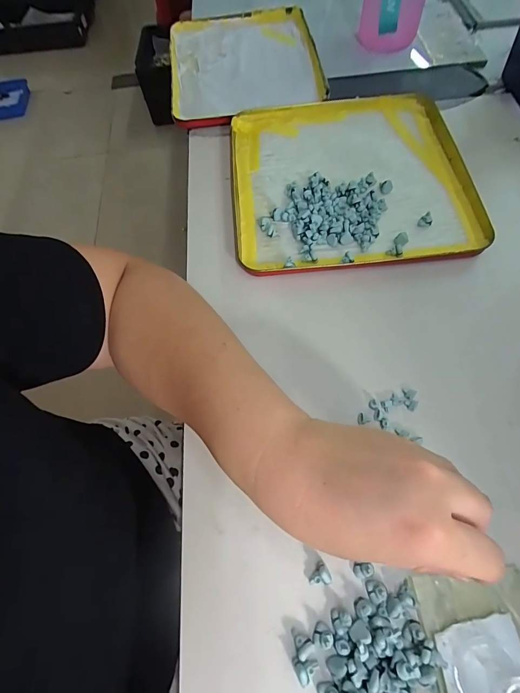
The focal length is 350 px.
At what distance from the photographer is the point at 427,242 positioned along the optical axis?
0.335 m

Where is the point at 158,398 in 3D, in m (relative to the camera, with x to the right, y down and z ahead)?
(-0.071, 0.037, 0.246)

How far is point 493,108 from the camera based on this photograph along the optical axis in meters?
0.434

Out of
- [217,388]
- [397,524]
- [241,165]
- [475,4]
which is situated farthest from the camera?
[475,4]

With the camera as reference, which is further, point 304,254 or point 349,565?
point 304,254

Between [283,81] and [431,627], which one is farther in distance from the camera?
[283,81]

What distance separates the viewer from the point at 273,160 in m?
0.401

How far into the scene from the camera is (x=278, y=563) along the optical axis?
23.6cm

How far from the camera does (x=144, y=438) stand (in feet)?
1.458

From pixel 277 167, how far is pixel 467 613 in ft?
1.383

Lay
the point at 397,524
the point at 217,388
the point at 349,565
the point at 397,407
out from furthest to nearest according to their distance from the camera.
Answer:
the point at 397,407
the point at 349,565
the point at 217,388
the point at 397,524

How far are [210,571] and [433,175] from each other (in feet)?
1.398

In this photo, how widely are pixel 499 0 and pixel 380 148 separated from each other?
46.5 cm

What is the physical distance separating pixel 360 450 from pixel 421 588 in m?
0.122

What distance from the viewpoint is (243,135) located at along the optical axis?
43.0cm

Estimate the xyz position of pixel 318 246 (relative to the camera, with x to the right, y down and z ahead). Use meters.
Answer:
(0.058, -0.098, 0.344)

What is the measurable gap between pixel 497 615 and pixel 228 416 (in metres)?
0.203

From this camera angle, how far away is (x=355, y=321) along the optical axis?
1.018ft

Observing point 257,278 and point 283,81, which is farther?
point 283,81

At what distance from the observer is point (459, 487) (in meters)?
0.166

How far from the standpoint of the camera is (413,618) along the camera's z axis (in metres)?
0.216

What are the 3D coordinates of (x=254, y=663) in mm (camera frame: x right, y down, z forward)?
(-3, 194, 214)

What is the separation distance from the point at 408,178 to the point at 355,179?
61 millimetres
